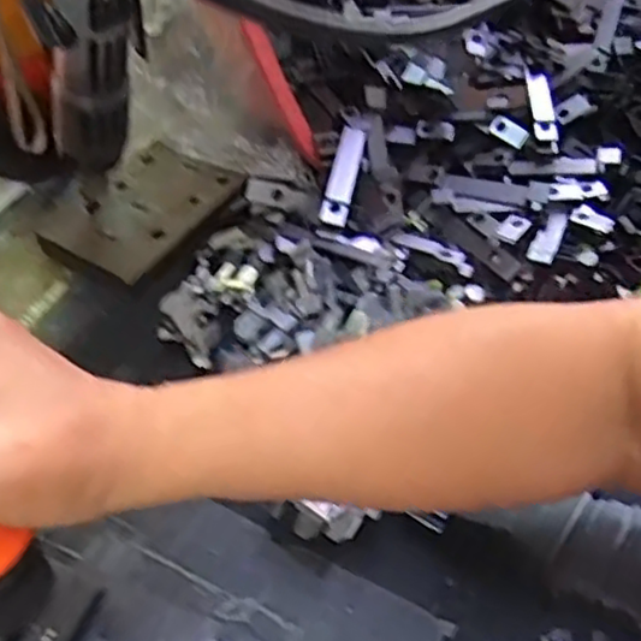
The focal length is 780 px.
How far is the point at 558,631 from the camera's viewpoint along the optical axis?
0.360 meters

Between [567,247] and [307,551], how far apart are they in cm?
24.6

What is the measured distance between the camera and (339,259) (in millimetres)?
474

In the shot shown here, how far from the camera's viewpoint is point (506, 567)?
37.4 centimetres

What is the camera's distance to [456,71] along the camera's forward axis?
0.557 m

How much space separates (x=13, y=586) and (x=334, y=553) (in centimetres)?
14.3

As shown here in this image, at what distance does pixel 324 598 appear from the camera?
38.1 centimetres

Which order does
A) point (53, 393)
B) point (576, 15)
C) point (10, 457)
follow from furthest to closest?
point (576, 15) → point (53, 393) → point (10, 457)

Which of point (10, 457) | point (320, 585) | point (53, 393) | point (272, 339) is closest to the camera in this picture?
point (10, 457)

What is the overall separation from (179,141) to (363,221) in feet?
0.527

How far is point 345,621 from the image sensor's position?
0.374m

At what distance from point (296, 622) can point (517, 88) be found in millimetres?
382

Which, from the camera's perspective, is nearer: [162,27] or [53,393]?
[53,393]

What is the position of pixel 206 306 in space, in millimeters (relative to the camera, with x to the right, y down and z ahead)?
(-69, -10, 487)

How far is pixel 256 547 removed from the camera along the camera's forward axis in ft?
1.309

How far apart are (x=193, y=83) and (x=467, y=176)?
205 millimetres

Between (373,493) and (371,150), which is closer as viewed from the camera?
(373,493)

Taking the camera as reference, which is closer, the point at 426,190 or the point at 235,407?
the point at 235,407

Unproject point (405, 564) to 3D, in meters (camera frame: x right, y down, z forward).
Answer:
(0.042, 0.116, 0.386)

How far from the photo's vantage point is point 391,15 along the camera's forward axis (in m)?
0.564

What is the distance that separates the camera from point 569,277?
48.4 centimetres

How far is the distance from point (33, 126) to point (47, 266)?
0.093 metres

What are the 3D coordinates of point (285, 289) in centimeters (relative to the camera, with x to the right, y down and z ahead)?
(-2.0, -1.9, 46.7)
